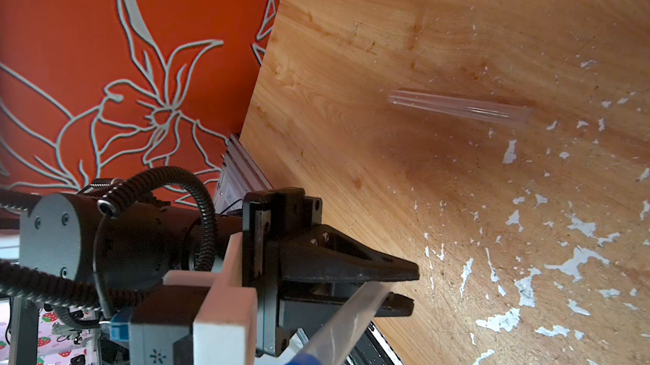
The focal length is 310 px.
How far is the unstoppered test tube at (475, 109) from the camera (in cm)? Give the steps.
Physical size ~ 14.0 cm
Edge pixels: (388, 97), (527, 117)
Size in pixels = sqrt((527 - 388)**2 + (117 - 97)**2) = 140 px
Distance = focal length * physical size / size in pixels = 310 * 14.0 / 140 = 31.0 cm
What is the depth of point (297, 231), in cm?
18.9
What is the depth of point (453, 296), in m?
0.299
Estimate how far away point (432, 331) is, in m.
0.315
